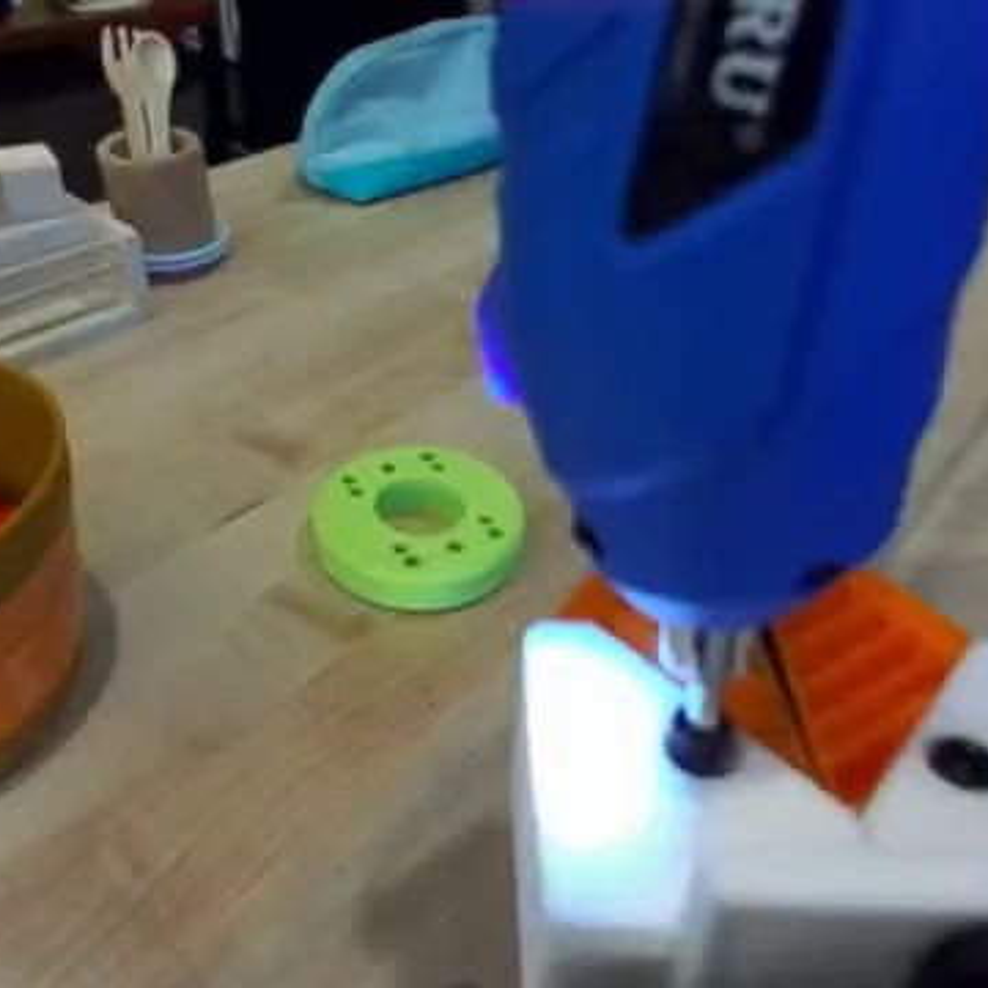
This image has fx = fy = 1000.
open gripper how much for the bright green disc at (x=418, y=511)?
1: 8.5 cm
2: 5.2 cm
1

